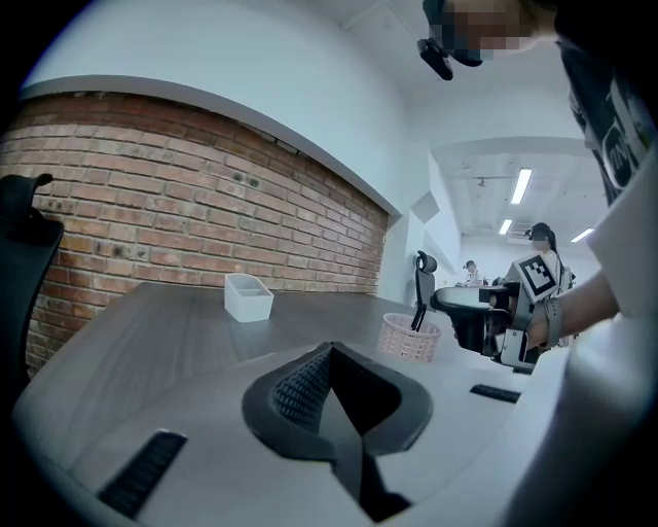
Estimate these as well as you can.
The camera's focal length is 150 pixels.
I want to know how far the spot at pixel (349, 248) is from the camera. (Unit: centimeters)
99.7 cm
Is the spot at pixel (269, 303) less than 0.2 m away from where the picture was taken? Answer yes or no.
no
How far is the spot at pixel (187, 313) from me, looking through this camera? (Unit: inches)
10.8 in
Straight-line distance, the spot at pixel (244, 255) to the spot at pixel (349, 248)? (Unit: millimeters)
632 mm
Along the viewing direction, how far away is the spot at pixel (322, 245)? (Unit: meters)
0.852 m
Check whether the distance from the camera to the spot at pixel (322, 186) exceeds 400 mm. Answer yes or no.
yes
